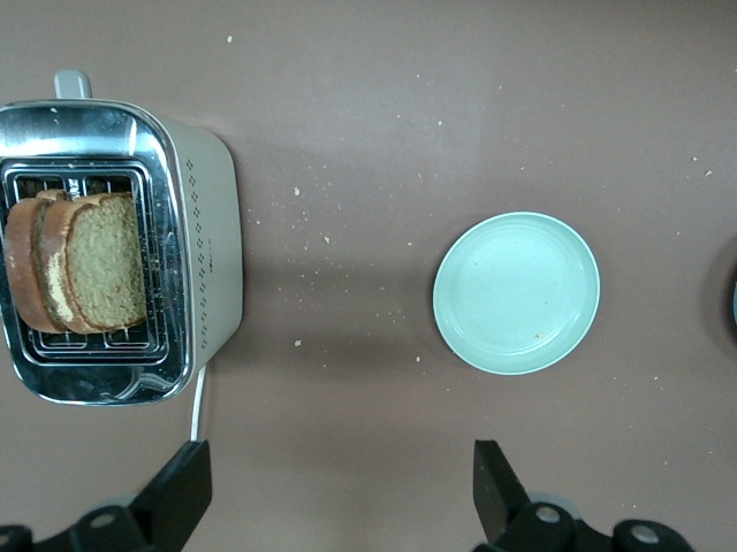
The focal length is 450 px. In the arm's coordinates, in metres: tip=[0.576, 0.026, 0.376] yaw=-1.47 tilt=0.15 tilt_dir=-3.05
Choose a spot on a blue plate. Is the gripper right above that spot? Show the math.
Blue plate: pixel (515, 293)
Going straight down, the gripper lands at: (363, 258)
Error right in the image ≈ 0.184 m
Error up in the image ≈ -0.047 m
Image right, in the arm's axes = (cos(yaw), sin(yaw)) = (cos(-1.47), sin(-1.47)) = (0.101, -0.995)
Image up, in the arm's axes = (-sin(yaw), cos(yaw)) = (0.995, 0.101)
Move = error right × image right + error up × image up = 0.184 × (0.101, -0.995) + (-0.047) × (0.995, 0.101) = (-0.028, -0.188) m
Goal = tip + move = (0.576, 0.026) + (-0.028, -0.188) = (0.548, -0.162) m
Length of the move = √((-0.028)² + (-0.188)²) = 0.190 m
Lined up (within 0.02 m)? 0.190 ≥ 0.02, so no
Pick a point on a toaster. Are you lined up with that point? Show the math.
Toaster: pixel (77, 144)
Going straight down, the gripper lands at: (363, 258)
Error right in the image ≈ -0.207 m
Error up in the image ≈ 0.127 m
Image right, in the arm's axes = (cos(yaw), sin(yaw)) = (cos(-1.47), sin(-1.47)) = (0.101, -0.995)
Image up, in the arm's axes = (-sin(yaw), cos(yaw)) = (0.995, 0.101)
Move = error right × image right + error up × image up = -0.207 × (0.101, -0.995) + 0.127 × (0.995, 0.101) = (0.105, 0.219) m
Goal = tip + move = (0.576, 0.026) + (0.105, 0.219) = (0.681, 0.245) m
Length of the move = √(0.105² + 0.219²) = 0.243 m
Lined up (within 0.02 m)? 0.243 ≥ 0.02, so no
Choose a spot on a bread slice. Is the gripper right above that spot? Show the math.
Bread slice: pixel (90, 247)
Going straight down, the gripper lands at: (363, 258)
Error right in the image ≈ -0.194 m
Error up in the image ≈ 0.052 m
Image right, in the arm's axes = (cos(yaw), sin(yaw)) = (cos(-1.47), sin(-1.47)) = (0.101, -0.995)
Image up, in the arm's axes = (-sin(yaw), cos(yaw)) = (0.995, 0.101)
Move = error right × image right + error up × image up = -0.194 × (0.101, -0.995) + 0.052 × (0.995, 0.101) = (0.032, 0.198) m
Goal = tip + move = (0.576, 0.026) + (0.032, 0.198) = (0.608, 0.224) m
Length of the move = √(0.032² + 0.198²) = 0.201 m
Lined up (within 0.02 m)? 0.201 ≥ 0.02, so no
